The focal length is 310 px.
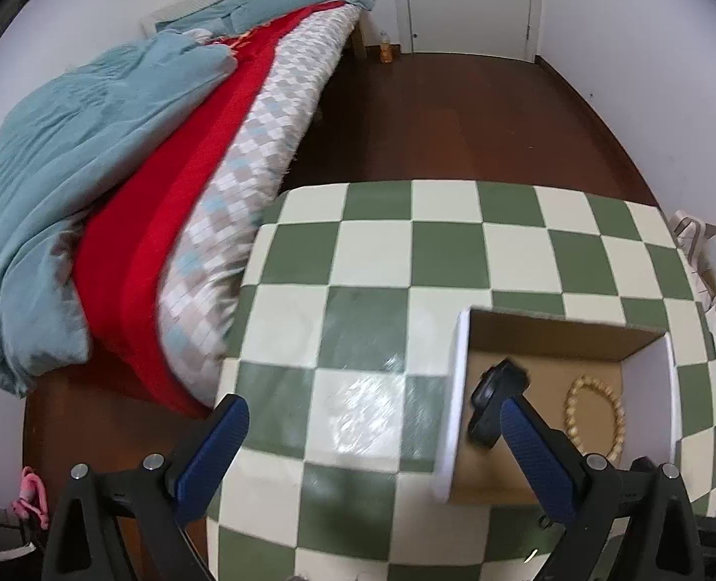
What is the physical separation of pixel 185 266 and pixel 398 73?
1.682 m

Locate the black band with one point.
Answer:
(496, 398)

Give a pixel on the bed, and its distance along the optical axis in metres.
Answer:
(170, 178), 0.362 metres

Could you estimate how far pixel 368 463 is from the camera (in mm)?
209

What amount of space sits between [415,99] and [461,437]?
145.5 cm

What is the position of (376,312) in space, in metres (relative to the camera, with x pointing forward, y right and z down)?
(0.268, 0.016, 0.019)

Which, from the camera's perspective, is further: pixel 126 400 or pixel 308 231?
pixel 126 400

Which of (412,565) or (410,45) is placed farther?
(410,45)

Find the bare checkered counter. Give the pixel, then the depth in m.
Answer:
(371, 268), 0.291 m

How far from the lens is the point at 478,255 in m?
0.280

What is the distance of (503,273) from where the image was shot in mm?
267

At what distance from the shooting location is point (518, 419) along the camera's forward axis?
3.47 inches

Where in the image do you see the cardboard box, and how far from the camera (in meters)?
[546, 328], 0.181 meters

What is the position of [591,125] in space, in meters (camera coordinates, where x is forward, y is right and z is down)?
(1.028, 1.135, -0.842)

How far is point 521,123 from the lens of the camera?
3.494 feet

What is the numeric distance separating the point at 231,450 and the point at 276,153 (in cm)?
45.6

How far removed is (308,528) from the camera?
0.615 ft

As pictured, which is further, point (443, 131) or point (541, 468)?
point (443, 131)

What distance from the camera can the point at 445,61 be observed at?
147.3cm

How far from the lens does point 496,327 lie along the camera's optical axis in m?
0.196

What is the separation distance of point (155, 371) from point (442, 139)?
114.8 cm
